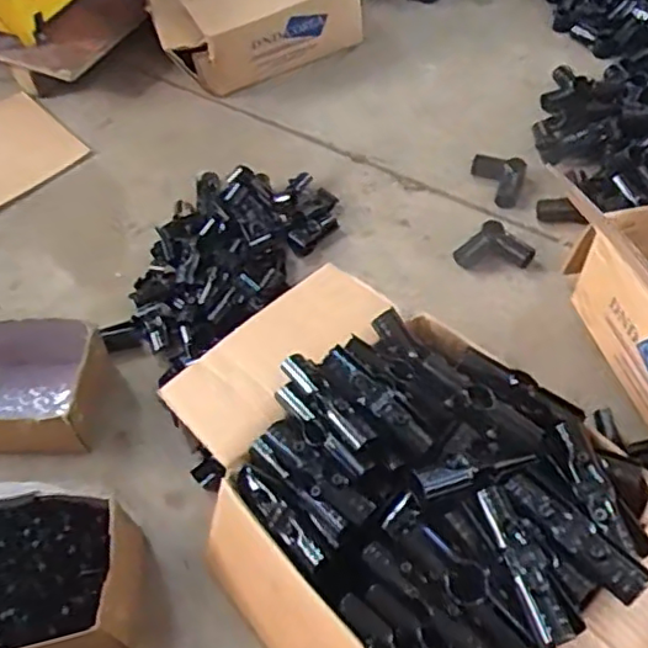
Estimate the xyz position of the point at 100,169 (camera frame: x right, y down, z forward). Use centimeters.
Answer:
(-38.3, -26.5, 119.1)

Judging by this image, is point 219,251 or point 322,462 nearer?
point 322,462

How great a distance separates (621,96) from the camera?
108.9 cm

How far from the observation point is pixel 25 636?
710 mm

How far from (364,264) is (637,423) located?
42.2cm

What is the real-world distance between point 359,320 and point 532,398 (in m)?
0.20

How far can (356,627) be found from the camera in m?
0.63

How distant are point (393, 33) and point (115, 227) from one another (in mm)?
659

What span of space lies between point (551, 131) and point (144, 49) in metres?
0.77

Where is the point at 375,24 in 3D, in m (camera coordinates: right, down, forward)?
(0.099, -0.580, 1.347)

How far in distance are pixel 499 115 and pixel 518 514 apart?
2.441 feet

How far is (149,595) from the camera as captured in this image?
78.3cm

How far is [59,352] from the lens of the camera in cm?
94.7

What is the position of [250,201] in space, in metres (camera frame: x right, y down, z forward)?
(-0.111, -0.186, 1.064)

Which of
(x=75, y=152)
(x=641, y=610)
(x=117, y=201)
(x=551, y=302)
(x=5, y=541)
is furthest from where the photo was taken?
(x=75, y=152)

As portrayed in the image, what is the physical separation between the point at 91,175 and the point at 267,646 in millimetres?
810

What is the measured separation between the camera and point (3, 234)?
1.16 m

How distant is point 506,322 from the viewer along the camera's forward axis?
97.0cm

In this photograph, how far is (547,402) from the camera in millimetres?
711

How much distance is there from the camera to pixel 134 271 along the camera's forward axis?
105.5 cm

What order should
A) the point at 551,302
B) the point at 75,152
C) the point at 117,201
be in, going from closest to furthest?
the point at 551,302 < the point at 117,201 < the point at 75,152

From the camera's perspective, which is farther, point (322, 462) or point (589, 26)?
point (589, 26)

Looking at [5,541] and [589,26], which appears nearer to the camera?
[5,541]
